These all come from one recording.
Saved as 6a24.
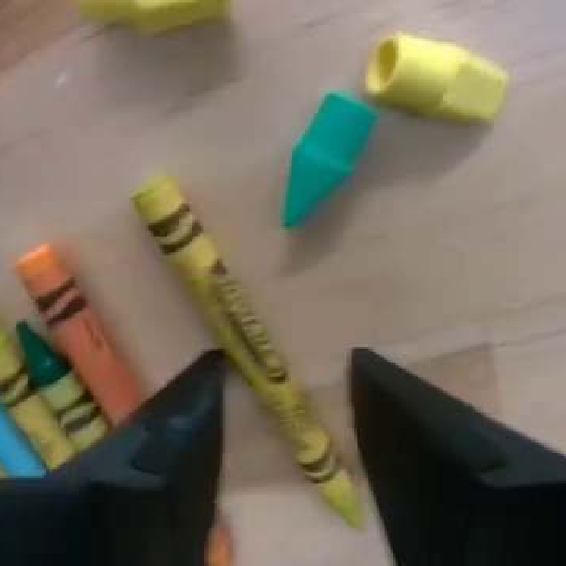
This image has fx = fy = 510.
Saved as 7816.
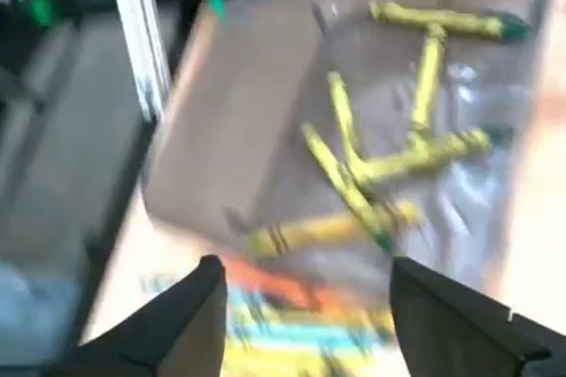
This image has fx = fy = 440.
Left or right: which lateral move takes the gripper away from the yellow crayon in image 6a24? Right
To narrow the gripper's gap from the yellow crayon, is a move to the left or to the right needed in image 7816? Right
